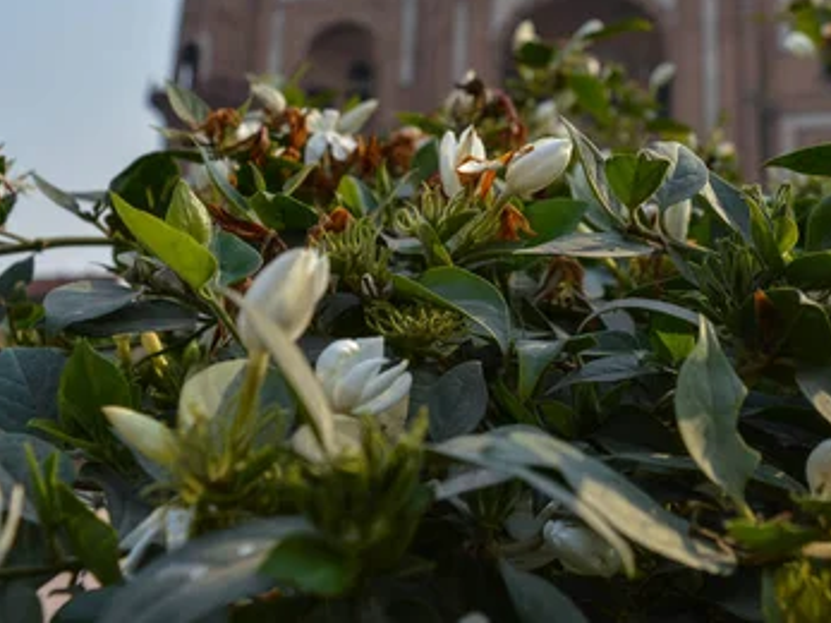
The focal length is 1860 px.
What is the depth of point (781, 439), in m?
0.32
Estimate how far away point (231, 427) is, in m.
0.31
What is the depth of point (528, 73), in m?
0.35
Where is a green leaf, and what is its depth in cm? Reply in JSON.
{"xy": [590, 494], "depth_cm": 30.9}
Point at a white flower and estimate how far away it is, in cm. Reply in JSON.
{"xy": [286, 293], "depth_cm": 31.2}
